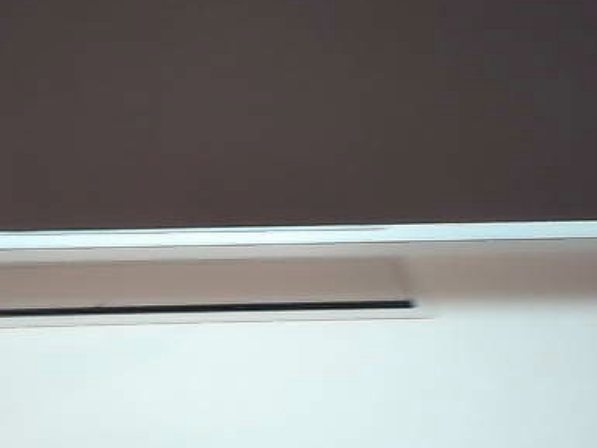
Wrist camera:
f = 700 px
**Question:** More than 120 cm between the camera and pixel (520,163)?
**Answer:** no

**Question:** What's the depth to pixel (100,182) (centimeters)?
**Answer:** 63.4 cm

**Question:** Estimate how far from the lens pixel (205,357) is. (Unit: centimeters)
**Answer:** 48.3 cm

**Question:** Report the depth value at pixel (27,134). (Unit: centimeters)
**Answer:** 61.3 cm

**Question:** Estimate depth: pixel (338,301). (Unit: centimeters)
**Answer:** 56.4 cm

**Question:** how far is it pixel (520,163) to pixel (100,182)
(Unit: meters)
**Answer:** 0.383 m

